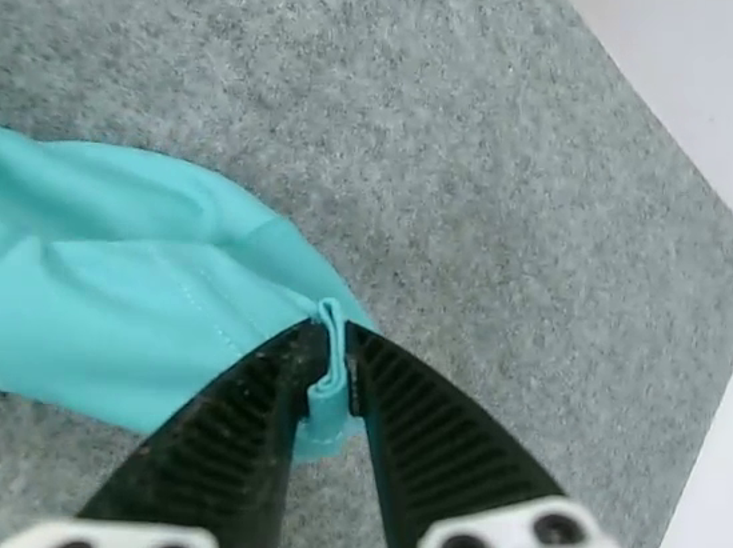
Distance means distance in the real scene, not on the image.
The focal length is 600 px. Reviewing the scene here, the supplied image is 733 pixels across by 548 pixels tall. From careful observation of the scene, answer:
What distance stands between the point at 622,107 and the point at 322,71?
0.646ft

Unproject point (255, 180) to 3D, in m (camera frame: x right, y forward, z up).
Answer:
(-0.048, 0.264, 0.041)

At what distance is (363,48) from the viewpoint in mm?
281

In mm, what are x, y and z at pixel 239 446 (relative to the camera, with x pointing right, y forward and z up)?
(-20, 98, -27)

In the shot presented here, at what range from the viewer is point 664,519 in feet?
1.351

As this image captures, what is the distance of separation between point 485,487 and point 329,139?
21.3cm

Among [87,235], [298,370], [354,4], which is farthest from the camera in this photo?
[354,4]

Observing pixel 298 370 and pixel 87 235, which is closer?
pixel 298 370

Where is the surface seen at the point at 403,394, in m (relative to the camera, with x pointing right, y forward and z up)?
(0.007, 0.111, -0.022)

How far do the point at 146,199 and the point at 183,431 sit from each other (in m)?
0.138

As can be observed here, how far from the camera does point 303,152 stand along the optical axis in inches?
10.74

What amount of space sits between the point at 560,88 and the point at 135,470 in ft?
1.036

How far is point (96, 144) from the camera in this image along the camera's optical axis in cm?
22.6

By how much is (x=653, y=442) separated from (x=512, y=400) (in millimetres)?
126

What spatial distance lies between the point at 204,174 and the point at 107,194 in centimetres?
3.4

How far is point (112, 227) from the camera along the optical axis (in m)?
0.212

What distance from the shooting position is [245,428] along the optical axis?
0.335 ft

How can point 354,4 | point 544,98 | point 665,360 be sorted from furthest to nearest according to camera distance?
point 665,360
point 544,98
point 354,4

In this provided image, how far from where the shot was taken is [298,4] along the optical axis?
0.866 ft

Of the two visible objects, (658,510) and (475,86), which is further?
(658,510)

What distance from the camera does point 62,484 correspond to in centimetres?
24.1

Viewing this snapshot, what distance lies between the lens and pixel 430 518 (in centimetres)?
8.6

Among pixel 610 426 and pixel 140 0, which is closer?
pixel 140 0
